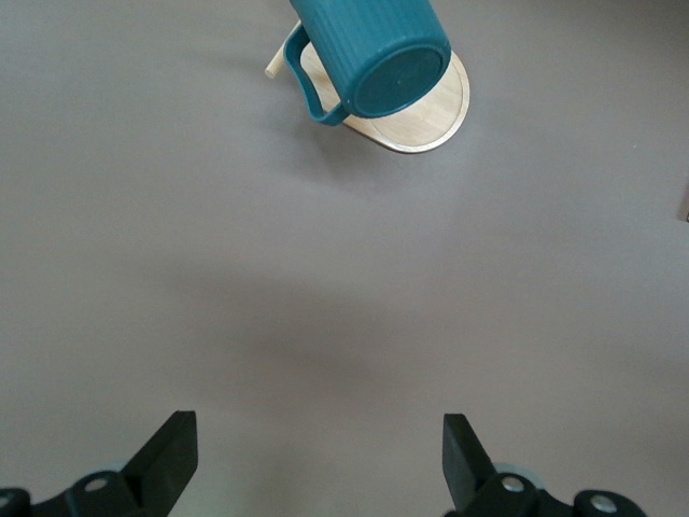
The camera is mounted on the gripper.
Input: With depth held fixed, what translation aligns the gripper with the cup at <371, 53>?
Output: 0.9 inches right / 6.8 inches up
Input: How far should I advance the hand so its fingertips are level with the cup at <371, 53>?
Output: 3.3 inches
